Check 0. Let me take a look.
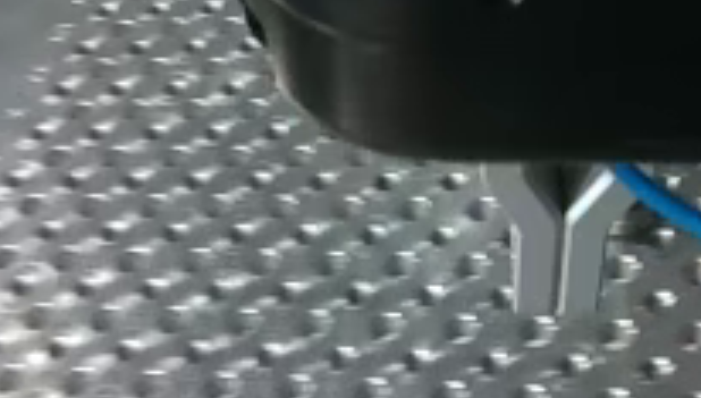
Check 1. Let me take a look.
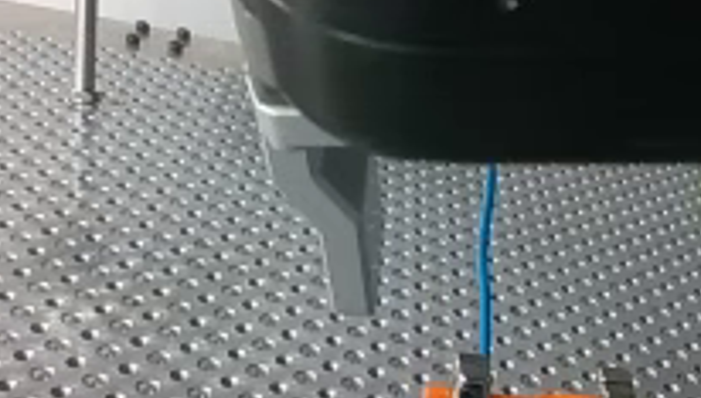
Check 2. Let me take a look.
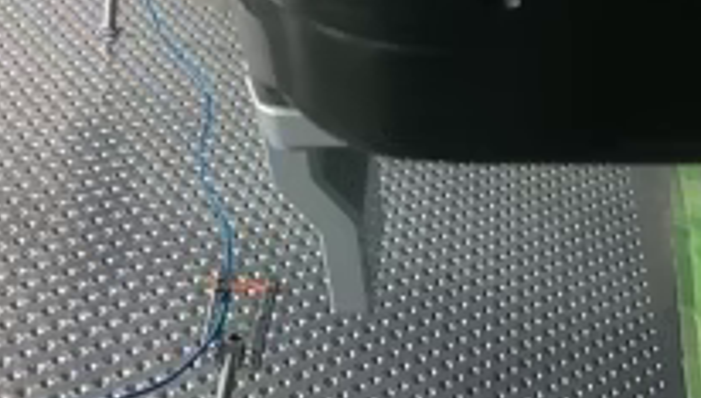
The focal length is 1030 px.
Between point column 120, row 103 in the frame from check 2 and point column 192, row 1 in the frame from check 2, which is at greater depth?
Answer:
point column 192, row 1 in the frame from check 2
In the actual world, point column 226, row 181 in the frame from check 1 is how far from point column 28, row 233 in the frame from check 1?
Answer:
0.118 meters
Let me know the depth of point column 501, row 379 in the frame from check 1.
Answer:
0.457 meters
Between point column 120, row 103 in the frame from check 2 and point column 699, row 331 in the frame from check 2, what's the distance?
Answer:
0.525 meters
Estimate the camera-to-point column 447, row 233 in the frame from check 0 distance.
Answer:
0.286 meters
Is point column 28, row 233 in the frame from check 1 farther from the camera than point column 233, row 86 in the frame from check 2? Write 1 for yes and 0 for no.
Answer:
0
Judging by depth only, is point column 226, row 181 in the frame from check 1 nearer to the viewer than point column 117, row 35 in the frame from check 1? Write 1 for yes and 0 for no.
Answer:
1
